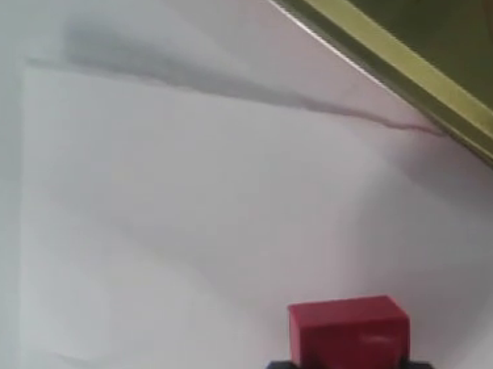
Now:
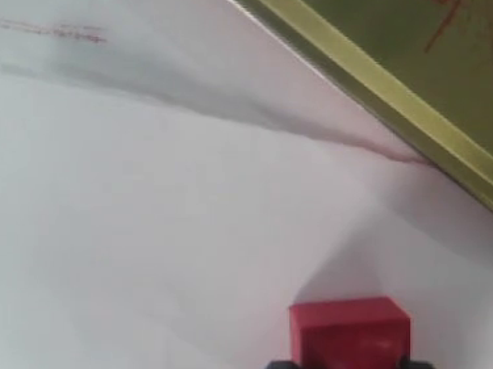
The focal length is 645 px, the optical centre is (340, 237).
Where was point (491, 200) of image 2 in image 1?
[480, 149]
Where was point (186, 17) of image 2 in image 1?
out of view
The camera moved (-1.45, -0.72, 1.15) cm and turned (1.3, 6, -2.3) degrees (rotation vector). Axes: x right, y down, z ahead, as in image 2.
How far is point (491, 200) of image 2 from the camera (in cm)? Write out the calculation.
In image 1: (480, 149)
Lens distortion: small
Without the rotation = (480, 149) rotated by (-1.3, -6, 2.3) degrees = (413, 169)
Parallax in x = 413 − 491 = -78 px
Pixels from centre = 413 − 340 = 73 px
Depth = (focal length × move right − pixels from centre × move ahead) / parallax = (645 × (-1.45) − 73 × 1.15) / (-78) = (-935.25 − 83.95) / (-78) = -1019.2 / (-78) = 13.1 cm
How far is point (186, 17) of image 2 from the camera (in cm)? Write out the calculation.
In image 1: out of view, so can't triangulate
Estimated depth ≈ 11.5 cm
